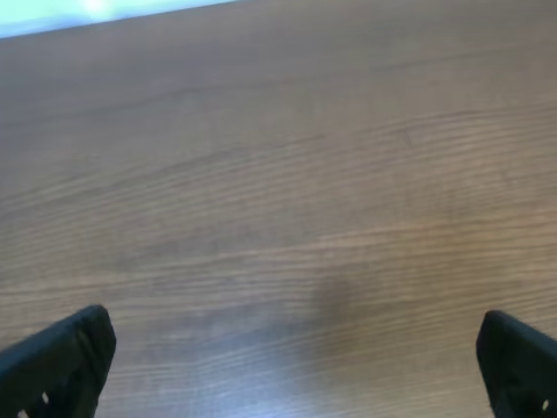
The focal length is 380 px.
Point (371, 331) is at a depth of 0.315m.
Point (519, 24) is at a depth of 0.471m.
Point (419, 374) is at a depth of 0.295m.
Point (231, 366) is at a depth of 0.312m.
